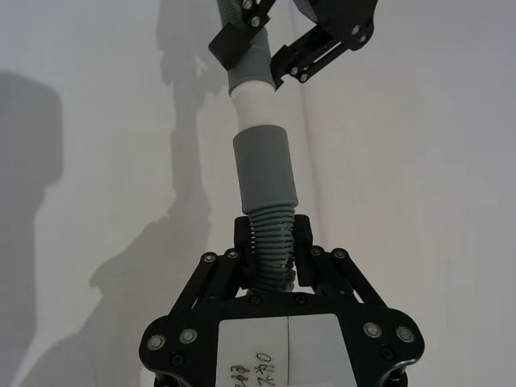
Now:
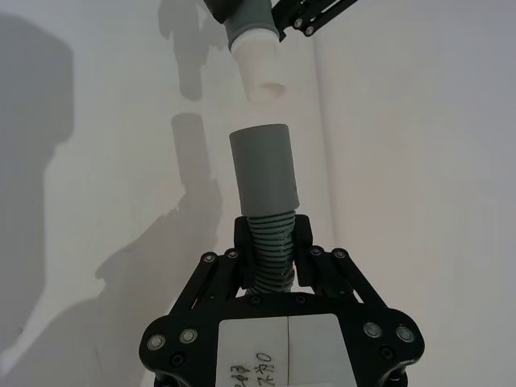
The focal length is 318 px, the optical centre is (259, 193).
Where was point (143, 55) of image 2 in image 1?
[147, 97]
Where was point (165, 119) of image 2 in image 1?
[163, 153]
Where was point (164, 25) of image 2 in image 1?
[165, 74]
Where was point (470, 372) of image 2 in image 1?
out of view
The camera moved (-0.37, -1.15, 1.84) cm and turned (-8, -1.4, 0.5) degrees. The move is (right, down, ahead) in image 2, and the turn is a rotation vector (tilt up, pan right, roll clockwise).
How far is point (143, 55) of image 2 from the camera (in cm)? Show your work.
In image 1: (147, 97)
Lens distortion: small
With the camera's turn undone = (147, 97) rotated by (8, 1.4, -0.5) degrees = (149, 48)
Parallax in y = 48 - 55 = -7 px, too small to triangulate
Depth ≈ 17.6 cm
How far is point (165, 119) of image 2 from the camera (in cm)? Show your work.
In image 1: (163, 153)
Lens distortion: small
With the camera's turn undone = (163, 153) rotated by (8, 1.4, -0.5) degrees = (168, 108)
Parallax in y = 108 - 119 = -11 px
Pixels from centre = 108 - 193 = -85 px
Depth = (focal length · move down - pixels from centre · move ahead) / parallax = (318 · (-1.15) - (-85) · 1.84) / (-11) = (-365.7 - (-156.4)) / (-11) = -209.3 / (-11) = 19.0 cm
